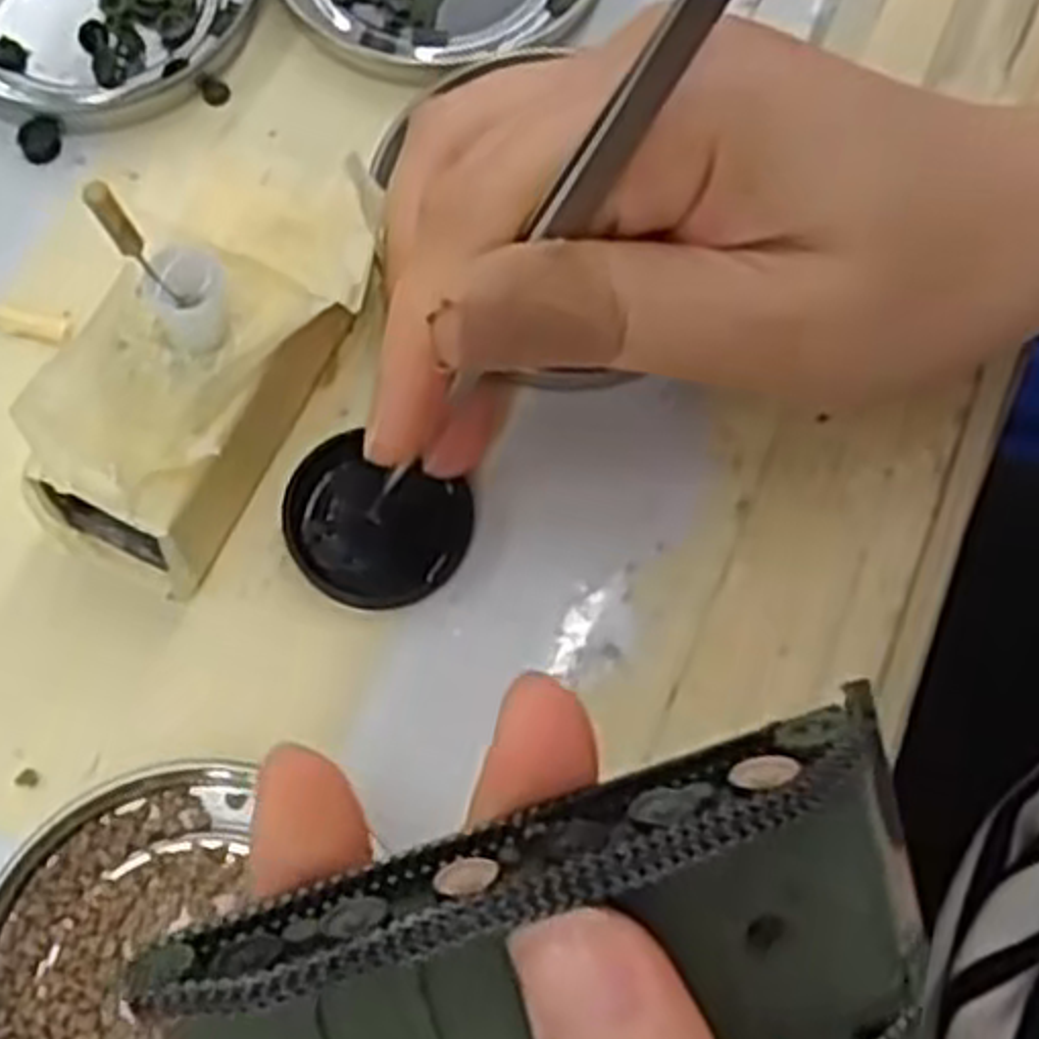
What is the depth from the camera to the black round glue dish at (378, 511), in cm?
26.5
